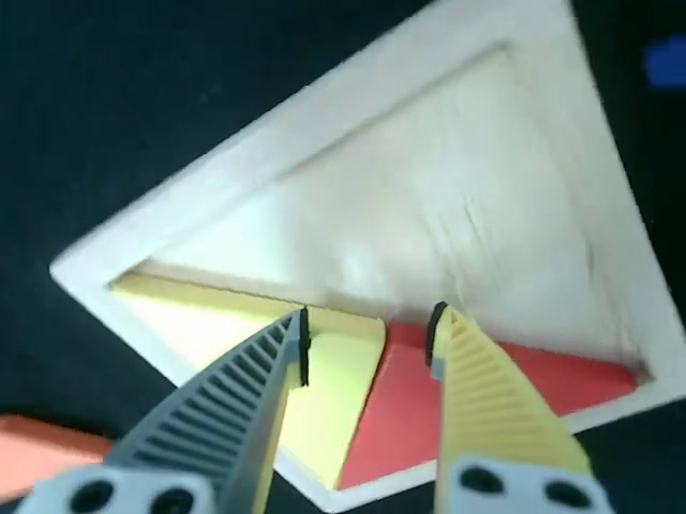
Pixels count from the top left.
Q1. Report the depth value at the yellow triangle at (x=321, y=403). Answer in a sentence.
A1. It's roughly 5.8 inches from the lens.

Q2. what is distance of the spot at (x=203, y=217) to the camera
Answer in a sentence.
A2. The camera is 4.6 inches from the spot at (x=203, y=217).

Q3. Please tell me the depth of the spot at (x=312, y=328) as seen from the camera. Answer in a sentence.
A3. I'd estimate 5.2 inches.

